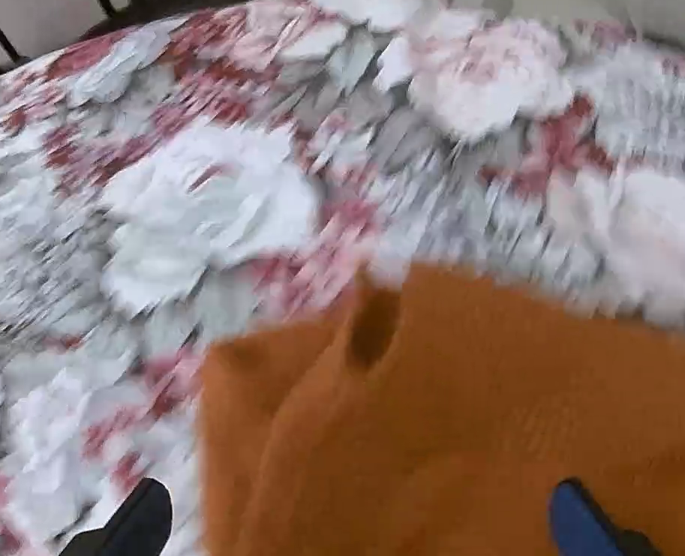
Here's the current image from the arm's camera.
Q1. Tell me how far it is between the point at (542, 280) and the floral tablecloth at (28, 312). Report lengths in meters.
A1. 0.272 metres.

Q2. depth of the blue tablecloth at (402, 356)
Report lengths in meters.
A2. This photo doesn't show any blue tablecloth.

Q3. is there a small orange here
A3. No.

